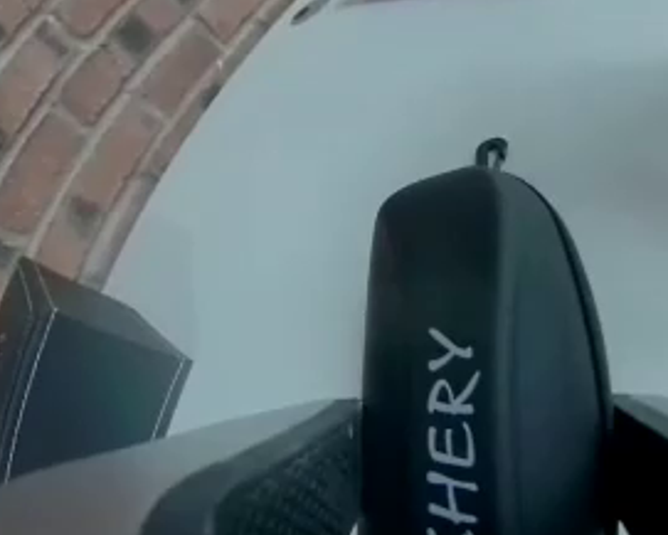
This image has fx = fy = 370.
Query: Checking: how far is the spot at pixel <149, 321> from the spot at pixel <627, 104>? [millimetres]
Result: 351
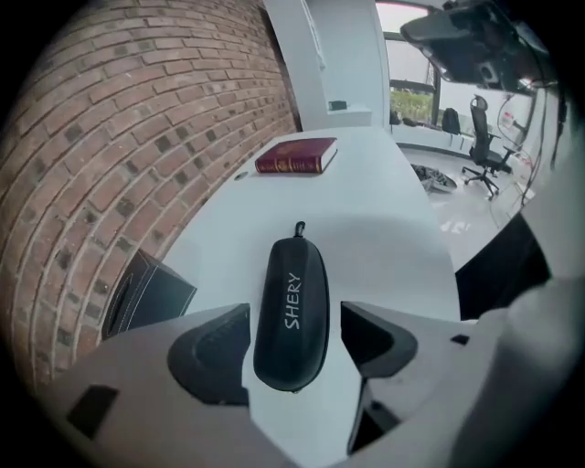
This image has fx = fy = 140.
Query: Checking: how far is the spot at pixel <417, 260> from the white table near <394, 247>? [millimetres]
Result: 36
